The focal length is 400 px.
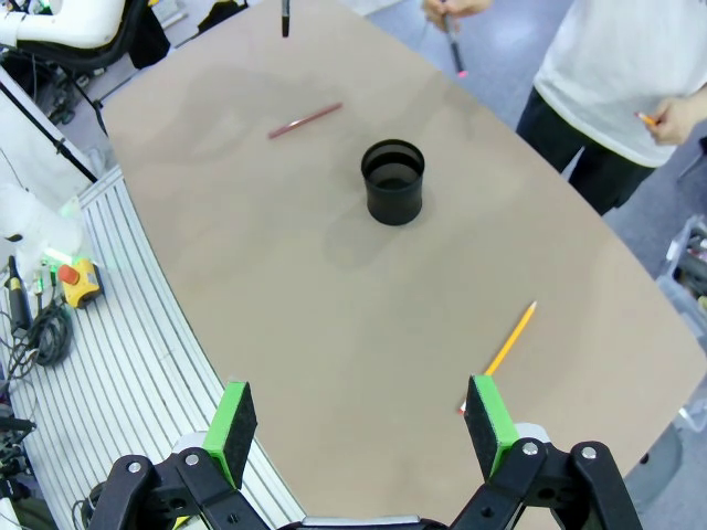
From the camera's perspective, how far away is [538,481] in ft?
0.305

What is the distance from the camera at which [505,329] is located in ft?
1.685

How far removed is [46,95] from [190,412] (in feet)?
10.463

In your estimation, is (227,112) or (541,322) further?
(227,112)

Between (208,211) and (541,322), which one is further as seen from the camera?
(208,211)

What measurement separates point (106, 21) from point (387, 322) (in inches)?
23.34

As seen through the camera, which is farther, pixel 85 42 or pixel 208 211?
pixel 208 211

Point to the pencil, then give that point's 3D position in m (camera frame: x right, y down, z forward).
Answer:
(506, 346), at (0.201, 0.093, 0.500)

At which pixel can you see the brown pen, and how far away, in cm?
[306, 120], 66.4 cm

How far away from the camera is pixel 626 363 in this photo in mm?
472

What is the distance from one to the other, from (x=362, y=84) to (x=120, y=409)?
776mm

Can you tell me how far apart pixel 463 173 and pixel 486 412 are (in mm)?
534

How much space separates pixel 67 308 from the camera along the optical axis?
75.8 cm

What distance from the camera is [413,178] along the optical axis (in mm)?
553

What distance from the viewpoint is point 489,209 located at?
573 millimetres

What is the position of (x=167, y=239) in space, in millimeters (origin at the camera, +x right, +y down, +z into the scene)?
(-311, -61, 621)

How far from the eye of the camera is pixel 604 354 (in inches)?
18.97

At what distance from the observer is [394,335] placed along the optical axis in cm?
52.9

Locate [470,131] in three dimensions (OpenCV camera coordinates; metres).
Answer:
(0.194, -0.239, 0.623)

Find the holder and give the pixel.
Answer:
[394, 179]
